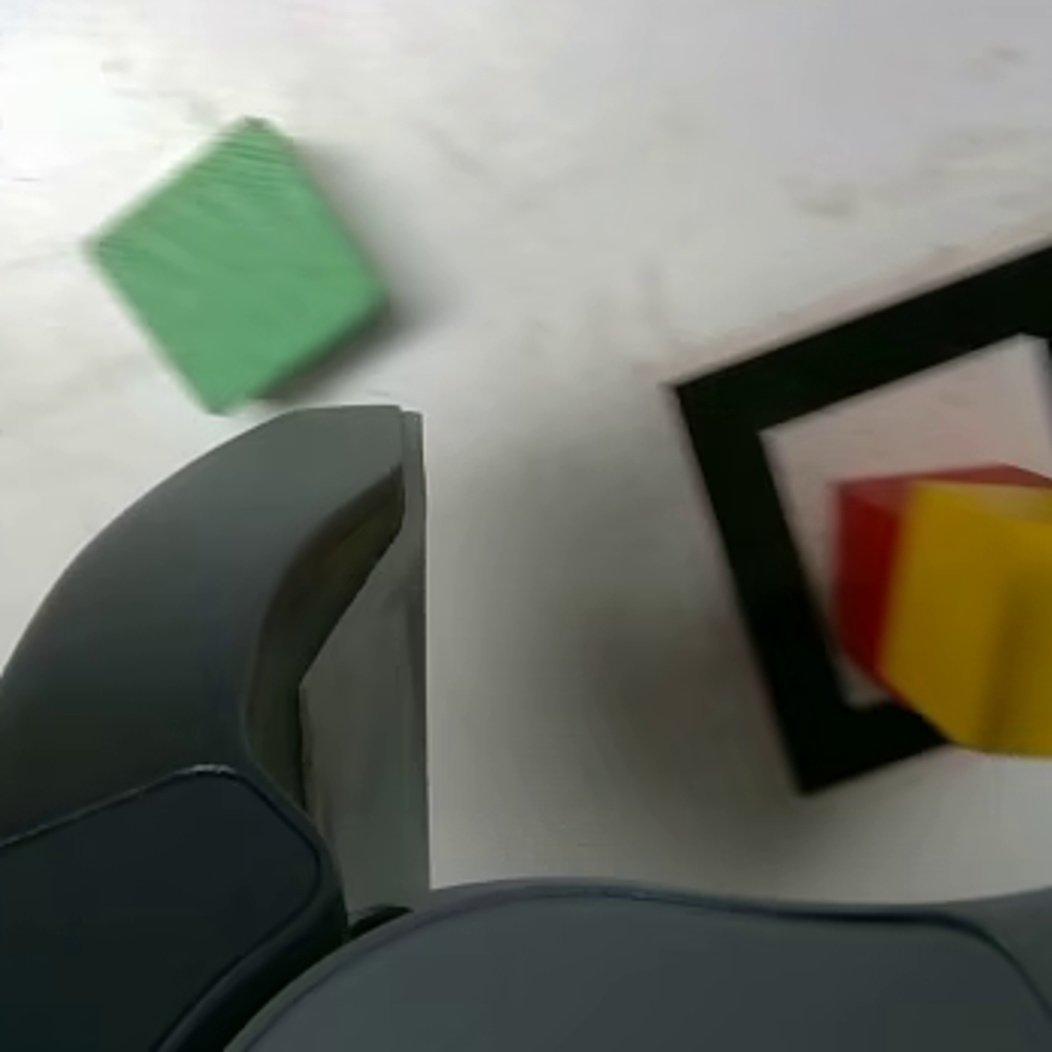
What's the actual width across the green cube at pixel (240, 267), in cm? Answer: Close to 4.1 centimetres.
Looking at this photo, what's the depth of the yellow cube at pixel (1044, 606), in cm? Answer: Its depth is about 19.4 centimetres.
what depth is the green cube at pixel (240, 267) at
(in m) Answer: Approximately 0.219 metres.
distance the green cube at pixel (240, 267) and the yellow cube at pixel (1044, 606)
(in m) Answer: Roughly 0.152 metres.
